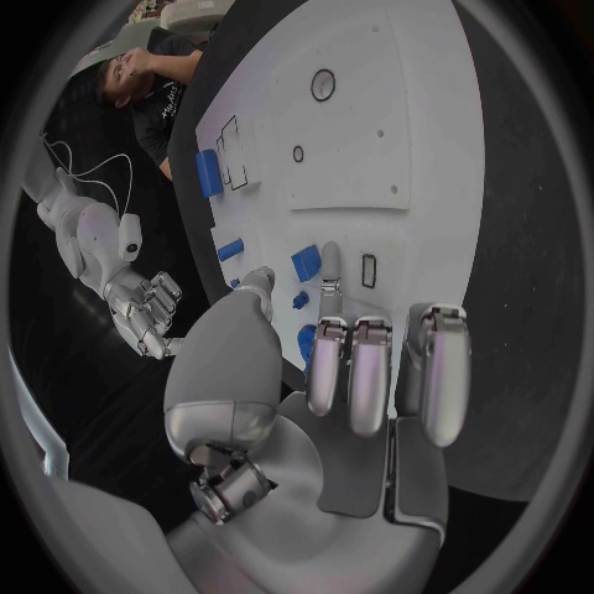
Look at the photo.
Relative to the camera, the spot at pixel 344,261 sits at a depth of 140 mm.
The spot at pixel 417,241 is at a depth of 99 mm.
Compared with the spot at pixel 428,276, the spot at pixel 219,152 is farther from the lens by 84 mm.
The estimated depth of the spot at pixel 189,258 from the camera is 906 mm.
Along the camera's viewing axis, the spot at pixel 361,154 is 94 mm out.
The camera depth at the spot at pixel 350,259 is 135 mm.
The actual distance between the spot at pixel 350,259 and the spot at pixel 417,241 is close to 55 mm.
